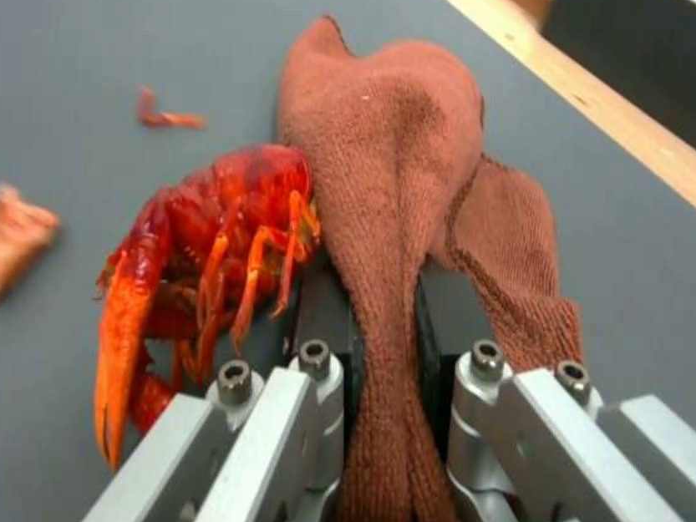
Between the spot at pixel x=578, y=23 and the spot at pixel x=563, y=261, the nearer to the camera turns out to be the spot at pixel x=563, y=261.
Looking at the spot at pixel x=584, y=200 and the spot at pixel x=693, y=5, the one further back is the spot at pixel x=693, y=5.
The actual distance between the spot at pixel x=591, y=300 and the spot at pixel x=584, y=200 is close to 3 inches.
Comparing the spot at pixel x=662, y=49 with the spot at pixel x=591, y=300, the nearer to the camera is the spot at pixel x=591, y=300.
A string stretched from the spot at pixel x=563, y=261 to the spot at pixel x=578, y=23 would measure 14 inches.
